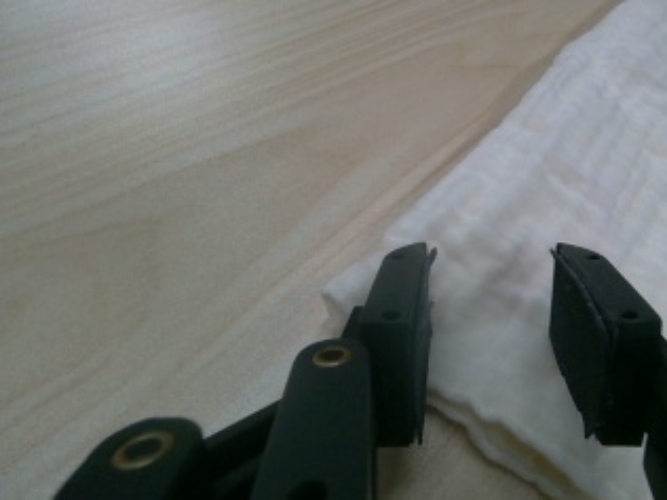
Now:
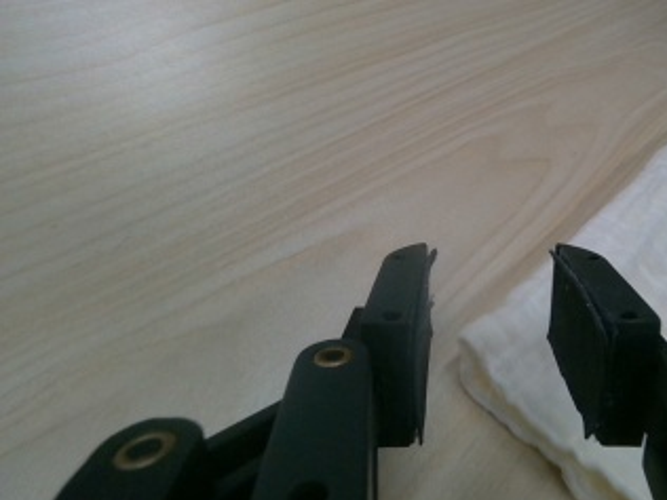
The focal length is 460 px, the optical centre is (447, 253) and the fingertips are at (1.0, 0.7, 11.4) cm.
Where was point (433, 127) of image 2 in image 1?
[391, 34]
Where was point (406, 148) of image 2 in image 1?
[359, 54]
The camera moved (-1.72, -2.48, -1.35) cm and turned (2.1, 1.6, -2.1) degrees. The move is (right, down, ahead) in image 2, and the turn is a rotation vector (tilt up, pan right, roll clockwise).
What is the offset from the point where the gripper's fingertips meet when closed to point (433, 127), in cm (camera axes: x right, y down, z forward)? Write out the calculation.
Same point in image 1: (391, 34)
Lens distortion: small
Corrected for the turn = (391, 34) rotated by (-2.1, -1.6, 2.1) degrees = (387, 52)
Parallax in y = 52 - 127 = -75 px
Pixels from centre = 52 - 253 = -201 px
Depth = (focal length * move down - pixels from centre * move ahead) / parallax = (460 * (-2.48) - (-201) * (-1.35)) / (-75) = (-1140.8 - 271.35) / (-75) = -1412.15 / (-75) = 18.8 cm
Right of the camera = (x - centre x) * depth / focal length = (433 - 447) * 18.8 / 460 = -0.6 cm
Down from the camera = (y - centre y) * depth / focal length = (127 - 253) * 18.8 / 460 = -5.1 cm
Offset = (right, down, depth) - fingertips = (-0.6, -5.1, 18.8) - (1.0, 0.7, 11.4) = (-1.6, -5.8, 7.4) cm
Is that point where the fingertips would close? no
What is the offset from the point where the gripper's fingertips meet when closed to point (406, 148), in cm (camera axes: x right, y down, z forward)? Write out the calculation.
Same point in image 1: (359, 54)
Lens distortion: small
Corrected for the turn = (359, 54) rotated by (-2.1, -1.6, 2.1) degrees = (354, 69)
Parallax in y = 69 - 148 = -79 px
Pixels from centre = 69 - 253 = -184 px
Depth = (focal length * move down - pixels from centre * move ahead) / parallax = (460 * (-2.48) - (-184) * (-1.35)) / (-79) = (-1140.8 - 248.4) / (-79) = -1389.2 / (-79) = 17.6 cm
Right of the camera = (x - centre x) * depth / focal length = (406 - 447) * 17.6 / 460 = -1.6 cm
Down from the camera = (y - centre y) * depth / focal length = (148 - 253) * 17.6 / 460 = -4.0 cm
Offset = (right, down, depth) - fingertips = (-1.6, -4.0, 17.6) - (1.0, 0.7, 11.4) = (-2.6, -4.7, 6.2) cm
Is that point where the fingertips would close? no
